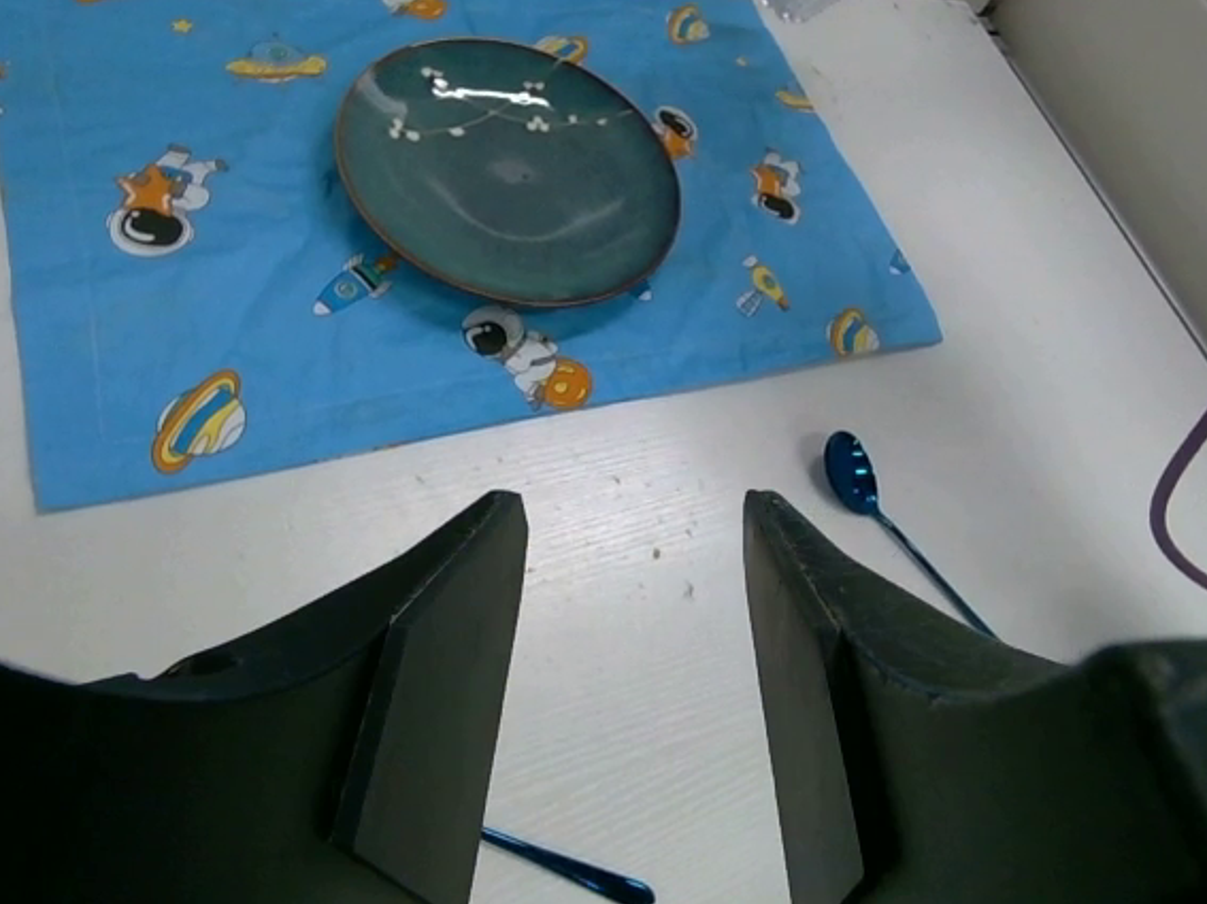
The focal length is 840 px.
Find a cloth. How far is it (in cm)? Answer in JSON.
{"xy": [222, 328], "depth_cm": 42.2}
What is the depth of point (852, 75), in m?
0.73
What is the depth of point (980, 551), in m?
0.53
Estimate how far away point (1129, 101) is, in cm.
80.5
